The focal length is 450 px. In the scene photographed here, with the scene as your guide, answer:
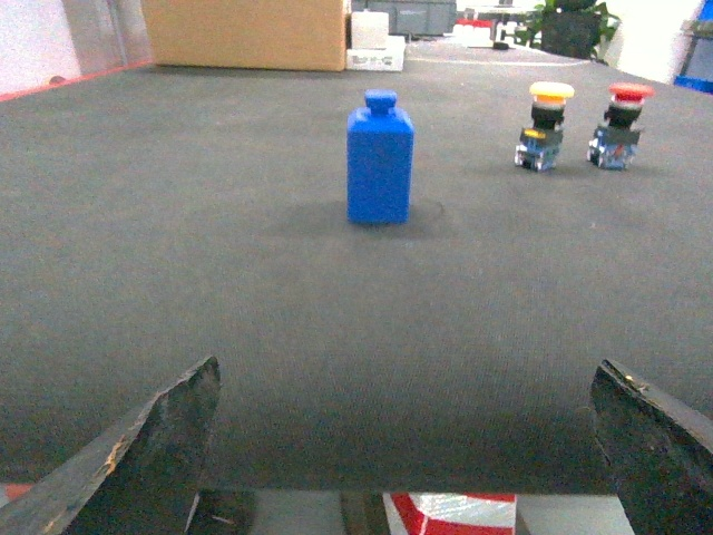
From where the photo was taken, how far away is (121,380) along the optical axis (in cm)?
20.8

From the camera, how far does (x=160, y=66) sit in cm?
107.0

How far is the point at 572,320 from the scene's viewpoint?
9.69 inches

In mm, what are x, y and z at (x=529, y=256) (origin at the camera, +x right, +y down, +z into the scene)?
(111, -14, 304)

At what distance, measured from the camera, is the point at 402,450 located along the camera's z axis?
19.6 centimetres

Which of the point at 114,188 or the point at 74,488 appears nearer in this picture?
the point at 74,488

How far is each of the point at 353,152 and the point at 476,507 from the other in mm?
658

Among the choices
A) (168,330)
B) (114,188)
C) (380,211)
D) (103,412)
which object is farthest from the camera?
(114,188)

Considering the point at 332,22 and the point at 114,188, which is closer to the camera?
the point at 114,188

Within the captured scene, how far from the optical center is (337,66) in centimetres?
105.4

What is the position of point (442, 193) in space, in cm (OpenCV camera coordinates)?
(6.8, -7.5, 39.7)

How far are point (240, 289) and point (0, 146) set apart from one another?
43.5cm

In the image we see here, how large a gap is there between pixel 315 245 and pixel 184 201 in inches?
5.45

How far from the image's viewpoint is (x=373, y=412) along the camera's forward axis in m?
0.201

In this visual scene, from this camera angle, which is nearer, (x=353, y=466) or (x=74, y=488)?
(x=74, y=488)

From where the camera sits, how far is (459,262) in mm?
295

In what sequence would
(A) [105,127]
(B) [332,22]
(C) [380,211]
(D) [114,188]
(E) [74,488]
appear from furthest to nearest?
(B) [332,22], (A) [105,127], (D) [114,188], (C) [380,211], (E) [74,488]

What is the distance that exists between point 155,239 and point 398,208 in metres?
0.175

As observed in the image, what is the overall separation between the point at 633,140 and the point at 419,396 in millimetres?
402

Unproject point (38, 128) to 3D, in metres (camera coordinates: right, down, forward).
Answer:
(-0.417, -0.190, 0.569)

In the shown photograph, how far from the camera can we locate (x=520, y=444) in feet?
0.652

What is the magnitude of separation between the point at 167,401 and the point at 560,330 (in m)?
0.211

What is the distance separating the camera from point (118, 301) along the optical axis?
25.1cm
